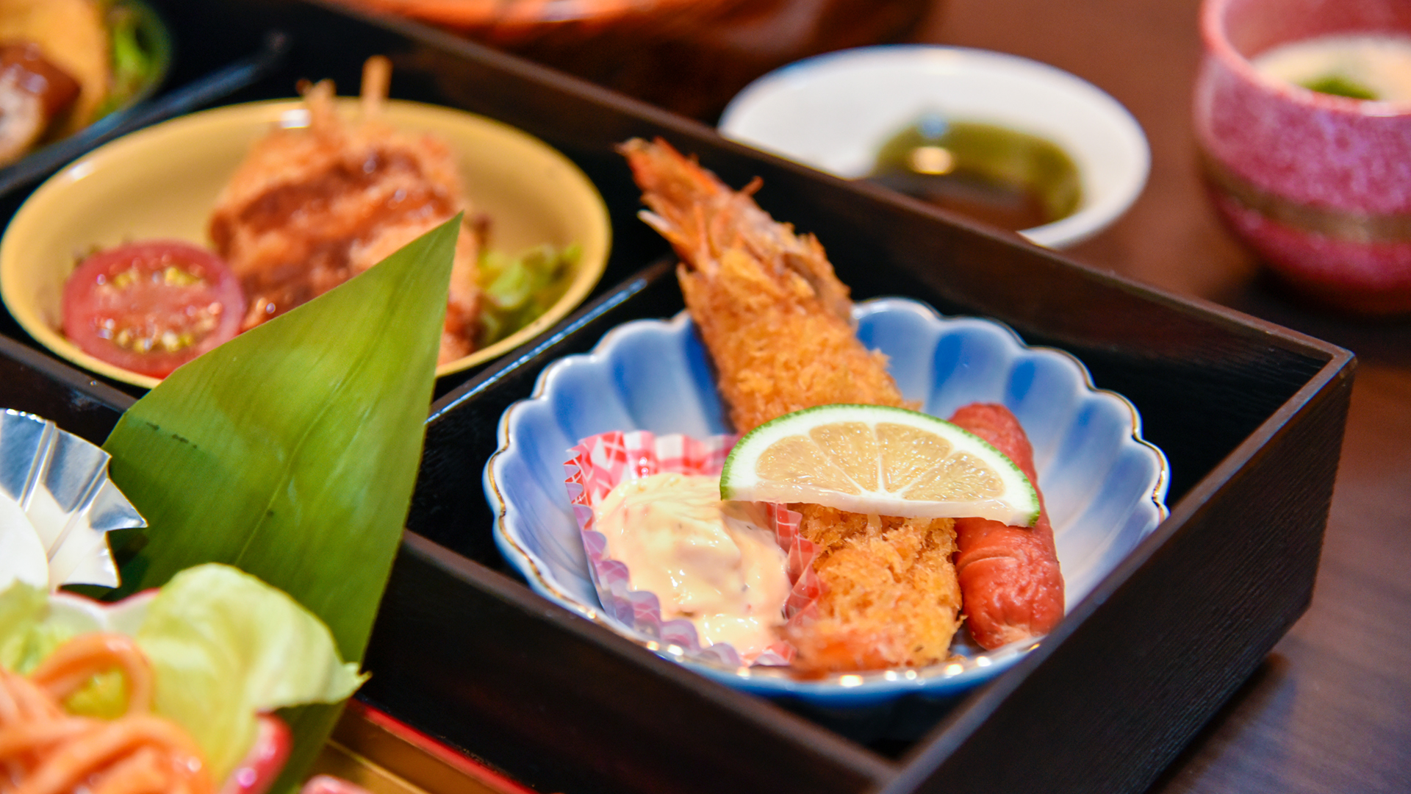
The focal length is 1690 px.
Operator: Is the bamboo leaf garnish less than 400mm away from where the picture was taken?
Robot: Yes.
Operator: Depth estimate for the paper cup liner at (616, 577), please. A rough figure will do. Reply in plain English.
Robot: Depth: 246mm.
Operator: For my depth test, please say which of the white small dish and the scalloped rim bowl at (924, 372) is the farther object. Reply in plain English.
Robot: Probably the white small dish.
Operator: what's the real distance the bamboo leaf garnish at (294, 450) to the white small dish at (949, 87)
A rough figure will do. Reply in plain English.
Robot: Approximately 206mm.
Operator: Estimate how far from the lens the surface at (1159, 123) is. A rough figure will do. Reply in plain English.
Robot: 392mm.
